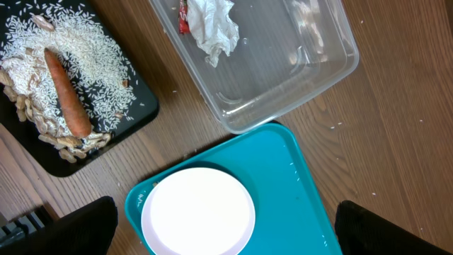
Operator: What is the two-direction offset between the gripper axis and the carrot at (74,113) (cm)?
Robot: 20.9 centimeters left, 4.7 centimeters down
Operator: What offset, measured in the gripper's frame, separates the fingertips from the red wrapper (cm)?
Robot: 6.0 centimeters left, 5.4 centimeters up, 27.7 centimeters forward
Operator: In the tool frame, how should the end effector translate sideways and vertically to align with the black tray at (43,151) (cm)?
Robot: 26.9 centimeters left, 10.5 centimeters down
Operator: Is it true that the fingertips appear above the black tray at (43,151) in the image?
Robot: no
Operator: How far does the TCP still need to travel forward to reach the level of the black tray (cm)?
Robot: 21.2 centimeters
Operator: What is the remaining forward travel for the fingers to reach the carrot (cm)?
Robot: 21.7 centimeters
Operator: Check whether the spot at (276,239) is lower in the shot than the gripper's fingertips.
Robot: yes
